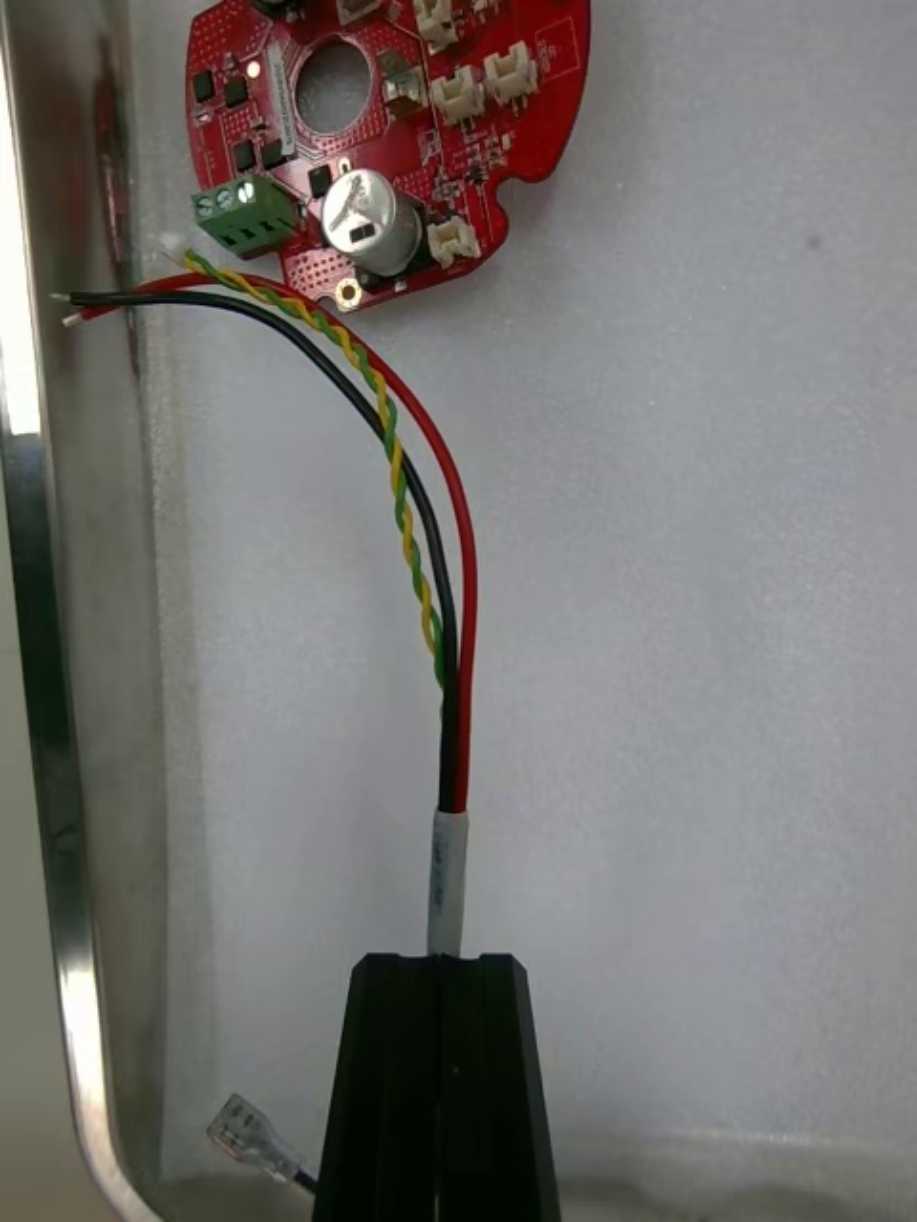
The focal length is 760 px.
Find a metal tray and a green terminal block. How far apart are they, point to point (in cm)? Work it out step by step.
Metal tray: pixel (56, 762), depth ≈ 16.1 cm
Green terminal block: pixel (243, 212), depth ≈ 15.4 cm
Difference in the image plane ≈ 12.2 cm
Depth difference = 16.1 − 15.4 = 0.7 cm
Straight-line distance = √(difference in the image plane² + depth difference²) = √(12.2² + 0.7²) = 12.2 cm
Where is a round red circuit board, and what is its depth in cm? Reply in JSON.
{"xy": [384, 134], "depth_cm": 15.4}
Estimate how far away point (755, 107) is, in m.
0.151
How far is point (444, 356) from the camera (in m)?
0.166
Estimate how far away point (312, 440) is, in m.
0.173
